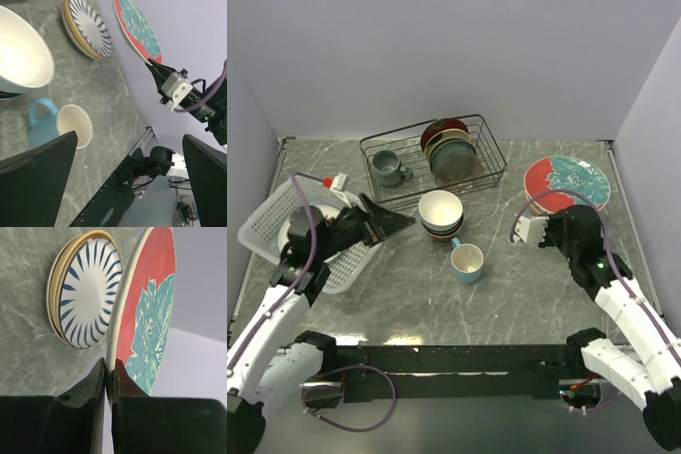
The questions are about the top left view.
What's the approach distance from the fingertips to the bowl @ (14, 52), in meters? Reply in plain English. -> Counting only the direction the gripper points, the bowl @ (14, 52) is ahead of the jaw tips by 0.156 meters.
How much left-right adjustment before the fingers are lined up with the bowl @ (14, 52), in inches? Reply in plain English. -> The off-center distance of the bowl @ (14, 52) from the gripper centerline is 6.8 inches left.
